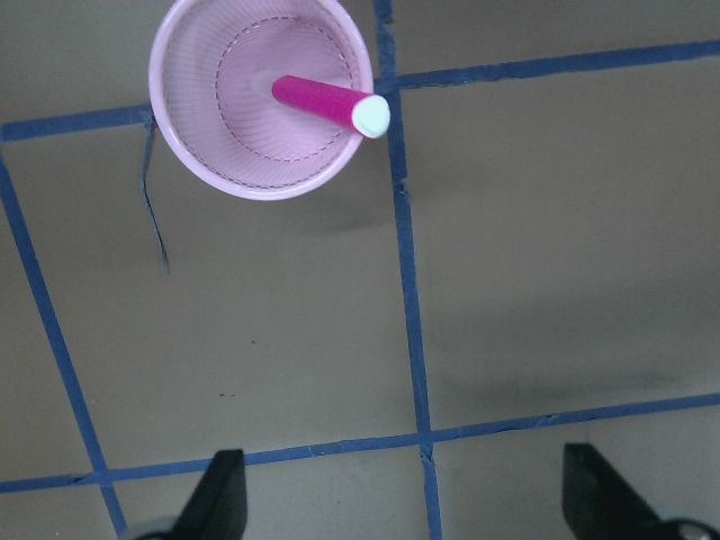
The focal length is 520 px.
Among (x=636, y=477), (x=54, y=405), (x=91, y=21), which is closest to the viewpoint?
(x=91, y=21)

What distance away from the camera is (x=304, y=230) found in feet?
1.090

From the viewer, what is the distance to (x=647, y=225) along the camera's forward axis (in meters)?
0.339

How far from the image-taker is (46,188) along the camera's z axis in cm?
31.8

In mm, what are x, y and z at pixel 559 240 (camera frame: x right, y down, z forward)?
(128, -19, 340)

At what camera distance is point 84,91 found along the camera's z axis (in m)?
0.302

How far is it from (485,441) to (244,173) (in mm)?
265

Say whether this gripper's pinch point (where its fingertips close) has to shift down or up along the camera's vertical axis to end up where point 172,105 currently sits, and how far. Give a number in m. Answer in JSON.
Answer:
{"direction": "up", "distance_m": 0.127}

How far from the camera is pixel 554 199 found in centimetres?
33.1

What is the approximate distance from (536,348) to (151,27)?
12.36 inches

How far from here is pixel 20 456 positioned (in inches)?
14.86

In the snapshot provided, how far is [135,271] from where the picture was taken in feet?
1.106

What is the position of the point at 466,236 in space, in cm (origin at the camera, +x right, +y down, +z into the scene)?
(6.7, -2.1, 33.7)

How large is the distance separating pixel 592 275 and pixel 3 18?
1.263ft

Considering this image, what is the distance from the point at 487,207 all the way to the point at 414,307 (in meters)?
0.081

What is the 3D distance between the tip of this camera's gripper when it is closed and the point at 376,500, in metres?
0.268

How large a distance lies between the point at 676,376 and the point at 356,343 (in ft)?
0.763

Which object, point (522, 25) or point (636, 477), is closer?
point (522, 25)

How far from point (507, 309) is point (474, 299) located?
0.081 feet

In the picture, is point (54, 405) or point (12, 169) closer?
point (12, 169)

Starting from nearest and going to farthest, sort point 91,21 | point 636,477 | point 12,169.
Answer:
1. point 91,21
2. point 12,169
3. point 636,477

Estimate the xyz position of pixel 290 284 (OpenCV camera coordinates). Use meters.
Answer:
(-0.047, 0.009, 0.343)

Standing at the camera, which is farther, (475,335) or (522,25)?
(475,335)

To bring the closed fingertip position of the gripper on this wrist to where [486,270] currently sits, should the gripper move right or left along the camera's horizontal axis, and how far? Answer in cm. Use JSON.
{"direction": "right", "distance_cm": 7.0}

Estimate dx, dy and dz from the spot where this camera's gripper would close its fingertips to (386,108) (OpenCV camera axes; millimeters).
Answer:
(-3, -118, 37)

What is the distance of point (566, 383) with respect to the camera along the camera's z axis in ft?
1.228

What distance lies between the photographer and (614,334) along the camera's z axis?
363 mm
